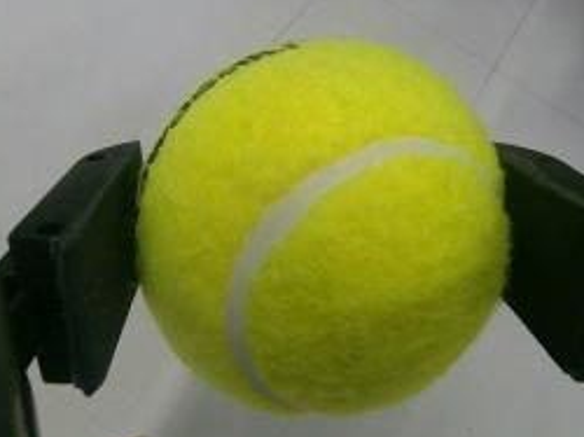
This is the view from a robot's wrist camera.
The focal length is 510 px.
1. Can the hand, opened 3 cm, get around the yellow-green fuzzy tennis ball? (Y/N)
N
